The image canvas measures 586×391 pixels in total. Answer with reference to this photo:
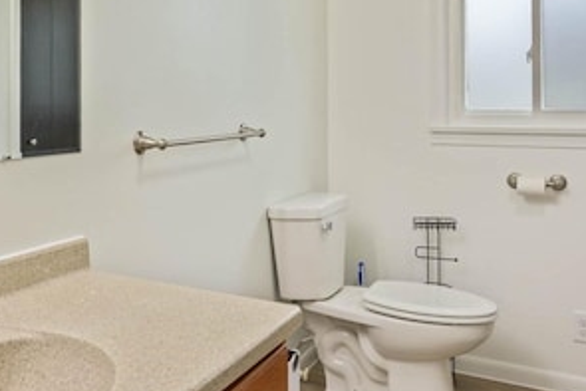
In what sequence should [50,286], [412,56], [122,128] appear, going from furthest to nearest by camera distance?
1. [412,56]
2. [122,128]
3. [50,286]

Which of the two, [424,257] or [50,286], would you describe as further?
[424,257]

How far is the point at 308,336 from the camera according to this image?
9.67 ft

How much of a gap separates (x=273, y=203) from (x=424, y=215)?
2.67ft

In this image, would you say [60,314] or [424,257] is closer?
[60,314]

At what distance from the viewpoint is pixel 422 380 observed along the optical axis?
8.25ft

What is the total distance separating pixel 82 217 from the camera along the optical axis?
153 centimetres

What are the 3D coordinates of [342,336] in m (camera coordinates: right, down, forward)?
(0.17, 0.53, 2.64)

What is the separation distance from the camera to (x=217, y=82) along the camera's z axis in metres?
2.11

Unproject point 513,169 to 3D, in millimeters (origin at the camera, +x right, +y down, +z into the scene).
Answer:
(905, -127, 2906)

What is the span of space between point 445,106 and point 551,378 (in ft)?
3.89

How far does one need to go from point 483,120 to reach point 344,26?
744mm

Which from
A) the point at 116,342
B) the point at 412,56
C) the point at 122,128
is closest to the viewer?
the point at 116,342

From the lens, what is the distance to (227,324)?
118 centimetres

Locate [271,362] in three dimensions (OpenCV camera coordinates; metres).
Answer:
(-0.05, 0.30, 1.22)

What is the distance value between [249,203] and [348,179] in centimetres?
88

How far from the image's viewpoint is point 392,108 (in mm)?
3037

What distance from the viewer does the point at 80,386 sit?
1.02m

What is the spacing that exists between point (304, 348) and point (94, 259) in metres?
1.54

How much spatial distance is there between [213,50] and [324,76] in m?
1.09

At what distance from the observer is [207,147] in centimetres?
208

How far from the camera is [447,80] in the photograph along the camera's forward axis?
2.94m

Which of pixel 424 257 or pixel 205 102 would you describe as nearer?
pixel 205 102
